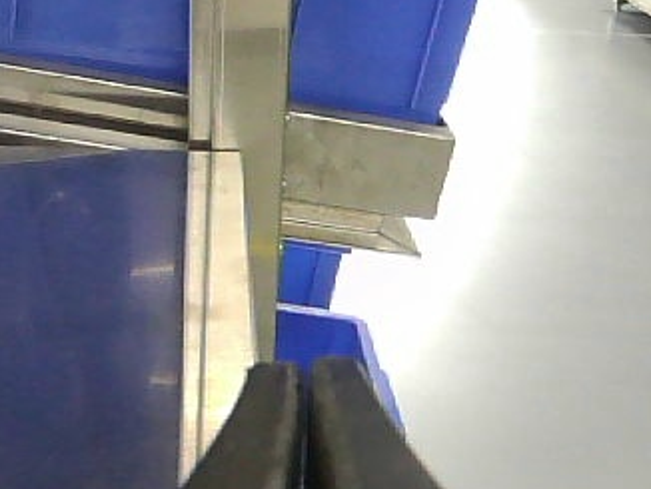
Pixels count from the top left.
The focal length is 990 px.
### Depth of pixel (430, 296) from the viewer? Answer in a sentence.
The camera is 208.2 centimeters from pixel (430, 296).

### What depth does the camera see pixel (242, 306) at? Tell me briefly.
Around 47.4 centimeters.

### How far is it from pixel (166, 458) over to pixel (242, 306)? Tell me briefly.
11.7 centimeters

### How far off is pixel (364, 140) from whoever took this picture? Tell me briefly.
71.4 centimeters from the camera.

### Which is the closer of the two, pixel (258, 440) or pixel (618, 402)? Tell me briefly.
Pixel (258, 440).

